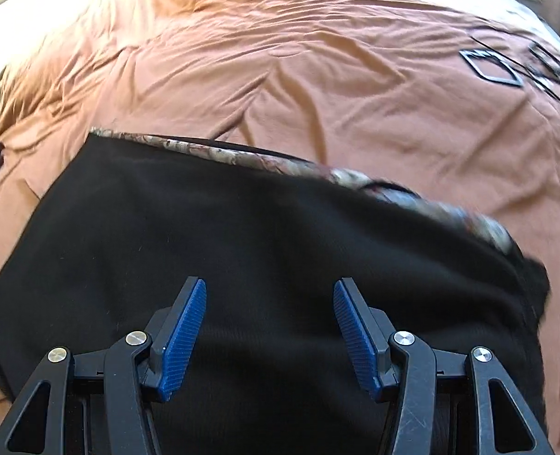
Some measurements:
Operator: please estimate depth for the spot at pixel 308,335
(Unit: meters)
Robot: 0.180 m
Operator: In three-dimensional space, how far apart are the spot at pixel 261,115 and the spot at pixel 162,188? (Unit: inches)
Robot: 6.3 in
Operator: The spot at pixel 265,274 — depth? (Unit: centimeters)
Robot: 21.4 cm
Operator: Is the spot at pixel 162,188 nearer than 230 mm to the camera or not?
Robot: no
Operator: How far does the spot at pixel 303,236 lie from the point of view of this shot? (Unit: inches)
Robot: 8.7 in
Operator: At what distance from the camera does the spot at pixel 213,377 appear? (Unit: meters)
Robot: 0.174 m
